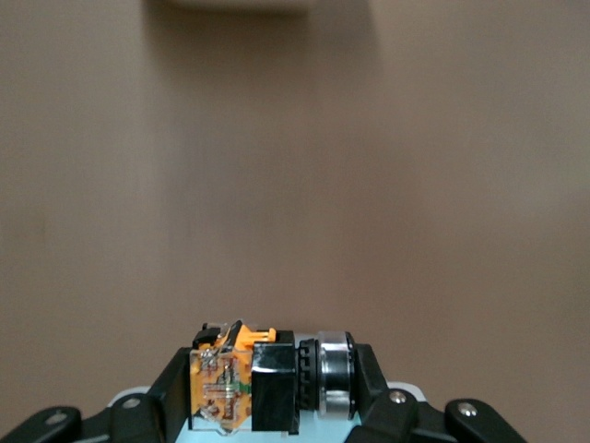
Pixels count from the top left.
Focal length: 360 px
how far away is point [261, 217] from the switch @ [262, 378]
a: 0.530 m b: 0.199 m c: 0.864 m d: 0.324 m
b
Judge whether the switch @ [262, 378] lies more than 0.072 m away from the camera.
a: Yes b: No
a
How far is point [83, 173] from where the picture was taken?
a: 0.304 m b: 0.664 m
a
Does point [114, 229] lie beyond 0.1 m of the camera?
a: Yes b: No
a
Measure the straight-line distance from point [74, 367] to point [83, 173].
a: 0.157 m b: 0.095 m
a
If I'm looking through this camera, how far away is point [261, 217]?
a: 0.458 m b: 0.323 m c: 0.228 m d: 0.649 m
b
